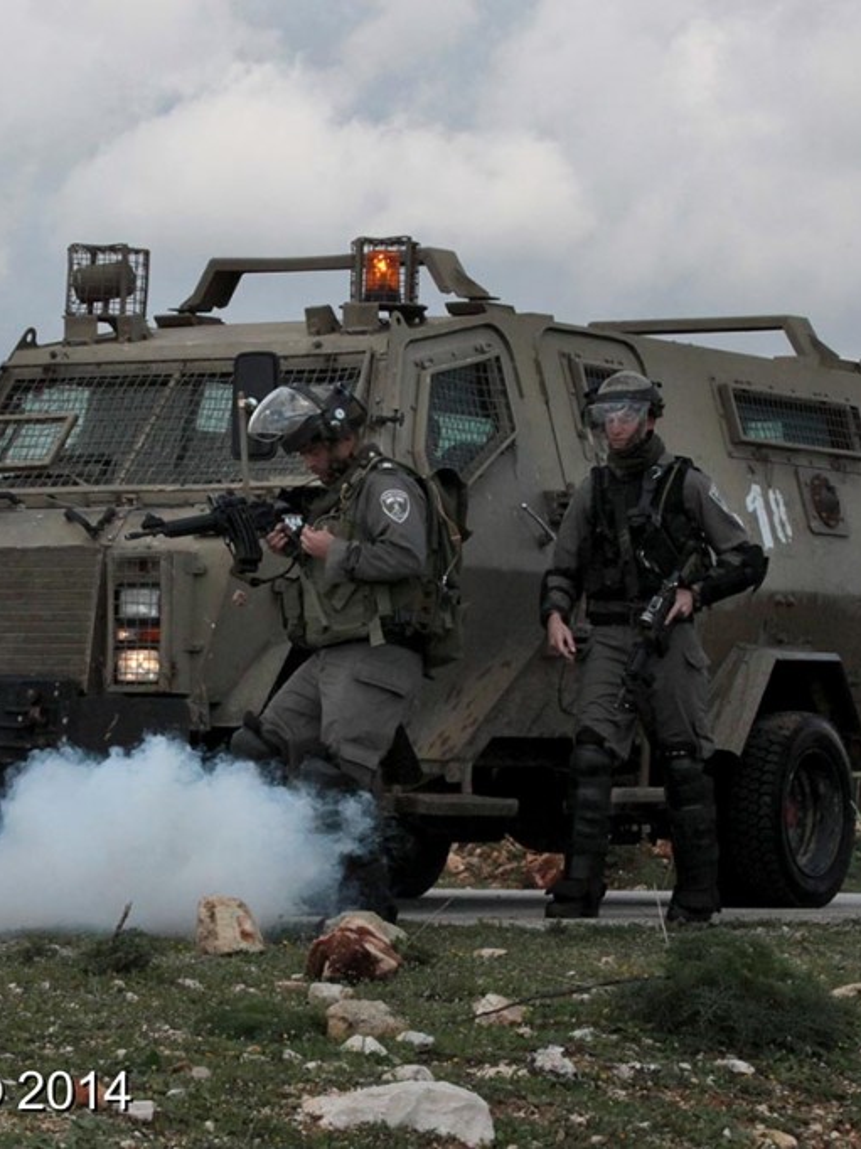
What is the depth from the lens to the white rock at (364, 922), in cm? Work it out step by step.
Opposite edges: (323, 923), (406, 935)
True size across the view ≈ 25.1 cm
Apparent size = sqrt((406 - 323)^2 + (935 - 923)^2) = 84 px
Focal length ≈ 2790 px
Distance = focal length * true size / apparent size = 2790 * 25.1 / 84 = 833.7 cm
